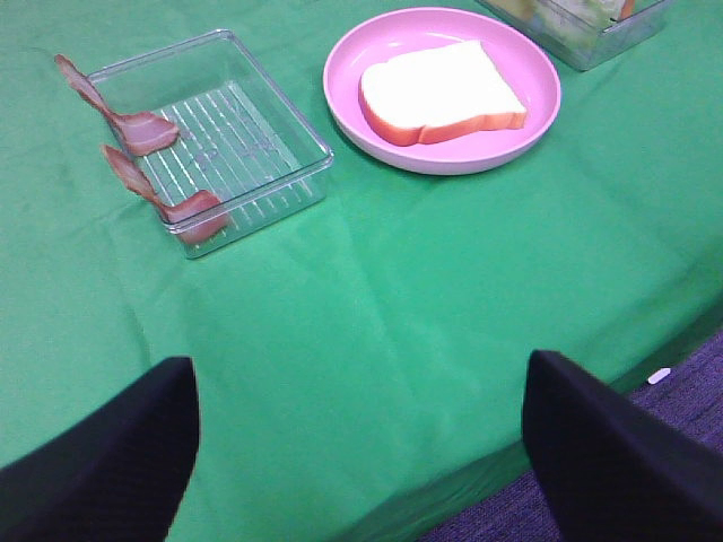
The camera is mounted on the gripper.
How much is the width of the bread slice at (445, 93), in centimeters? Roughly is fine.
About 13 cm

What distance is the round pink plate from the camera at, in centimeters? Roughly is fine.
About 55 cm

